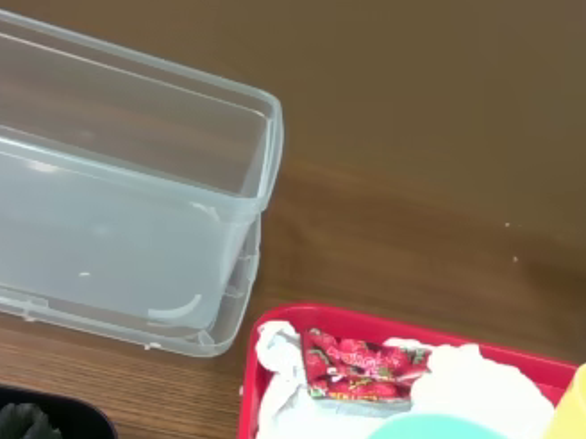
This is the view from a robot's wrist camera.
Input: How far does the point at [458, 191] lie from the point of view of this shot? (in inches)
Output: 25.1
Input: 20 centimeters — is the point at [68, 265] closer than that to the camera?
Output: nope
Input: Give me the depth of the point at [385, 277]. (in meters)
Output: 0.473
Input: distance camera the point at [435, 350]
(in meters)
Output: 0.366
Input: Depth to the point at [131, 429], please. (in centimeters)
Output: 28.9
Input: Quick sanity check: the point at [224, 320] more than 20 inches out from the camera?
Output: nope
